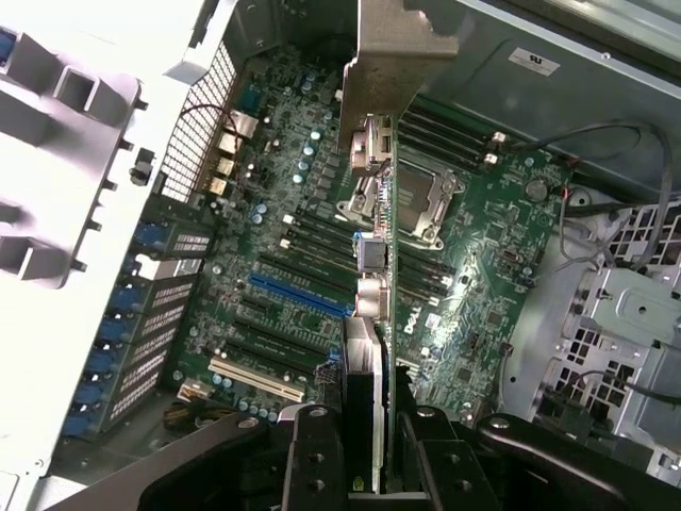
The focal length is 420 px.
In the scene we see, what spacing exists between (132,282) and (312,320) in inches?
6.32

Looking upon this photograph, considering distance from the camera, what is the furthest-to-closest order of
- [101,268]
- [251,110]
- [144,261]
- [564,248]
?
[564,248] > [251,110] > [144,261] > [101,268]

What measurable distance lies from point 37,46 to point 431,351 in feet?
1.413

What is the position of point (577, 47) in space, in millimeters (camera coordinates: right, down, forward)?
(134, -120, 233)

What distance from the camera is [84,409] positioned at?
0.848 ft

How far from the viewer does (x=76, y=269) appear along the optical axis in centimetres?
38.3

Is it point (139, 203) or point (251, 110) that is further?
point (251, 110)

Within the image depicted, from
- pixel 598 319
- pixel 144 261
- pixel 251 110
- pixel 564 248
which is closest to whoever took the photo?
pixel 144 261

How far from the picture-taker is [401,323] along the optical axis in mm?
380

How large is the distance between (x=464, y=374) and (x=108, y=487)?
351 mm

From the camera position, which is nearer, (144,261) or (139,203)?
(139,203)

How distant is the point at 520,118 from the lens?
353 mm

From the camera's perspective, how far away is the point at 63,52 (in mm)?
378

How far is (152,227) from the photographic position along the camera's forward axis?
0.829 ft

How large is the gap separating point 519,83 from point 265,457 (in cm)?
30.9

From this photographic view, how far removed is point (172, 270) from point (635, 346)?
0.357 m

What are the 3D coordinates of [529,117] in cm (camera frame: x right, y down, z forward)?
(15.8, -11.9, 34.6)

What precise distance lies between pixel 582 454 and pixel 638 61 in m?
0.247

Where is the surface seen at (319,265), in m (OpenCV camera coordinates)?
(-0.017, 0.004, 0.373)

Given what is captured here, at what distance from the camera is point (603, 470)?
0.084 metres

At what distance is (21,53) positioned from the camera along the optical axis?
0.340 meters

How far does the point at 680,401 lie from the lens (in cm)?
30.9

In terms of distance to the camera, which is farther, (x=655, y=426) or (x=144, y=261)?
(x=655, y=426)
